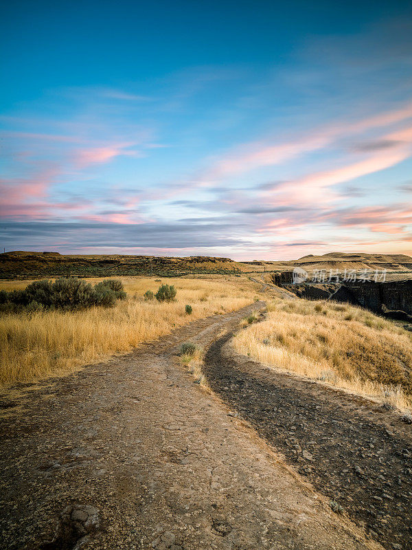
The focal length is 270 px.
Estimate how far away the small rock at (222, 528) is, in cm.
258.8
